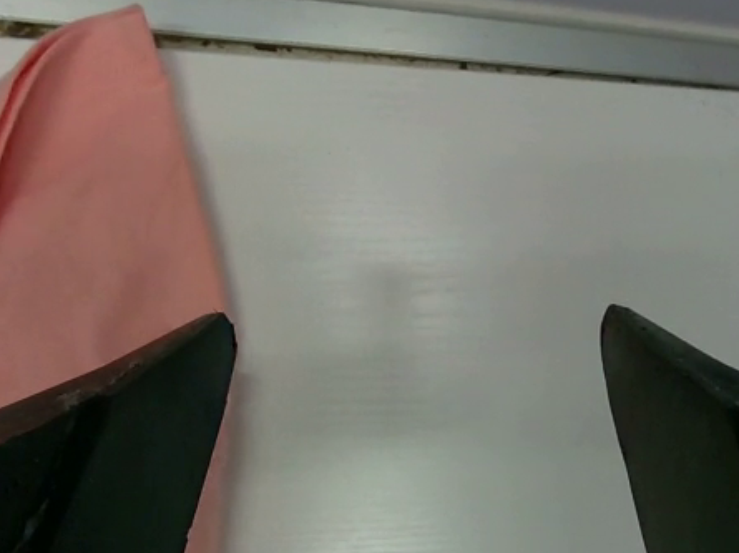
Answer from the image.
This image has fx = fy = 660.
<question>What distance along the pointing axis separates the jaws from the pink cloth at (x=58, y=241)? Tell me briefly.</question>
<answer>Looking down the gripper's axis, the fingertips are behind the pink cloth at (x=58, y=241) by 0.073m.</answer>
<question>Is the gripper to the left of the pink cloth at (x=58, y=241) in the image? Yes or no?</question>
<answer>No.</answer>
